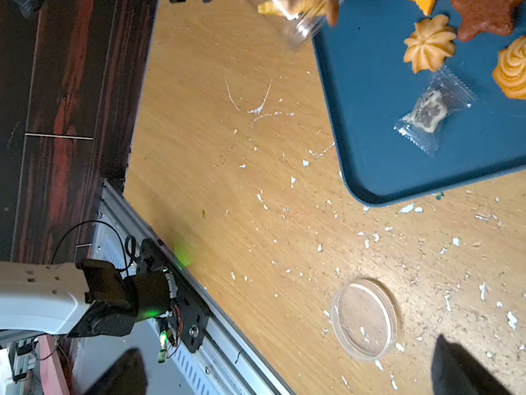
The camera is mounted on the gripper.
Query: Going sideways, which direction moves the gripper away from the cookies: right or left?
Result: Left
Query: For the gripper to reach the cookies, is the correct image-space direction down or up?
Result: Up
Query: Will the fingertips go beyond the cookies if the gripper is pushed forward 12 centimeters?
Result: No
